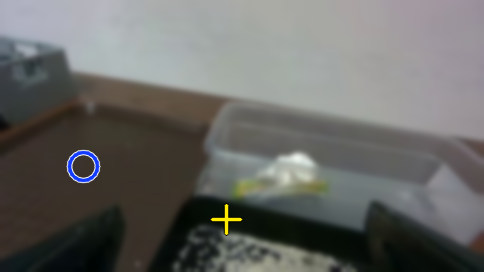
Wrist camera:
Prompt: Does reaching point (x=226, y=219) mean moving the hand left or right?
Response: left

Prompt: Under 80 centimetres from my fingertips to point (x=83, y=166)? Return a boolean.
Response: true

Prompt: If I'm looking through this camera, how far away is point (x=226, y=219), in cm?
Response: 26.6 centimetres

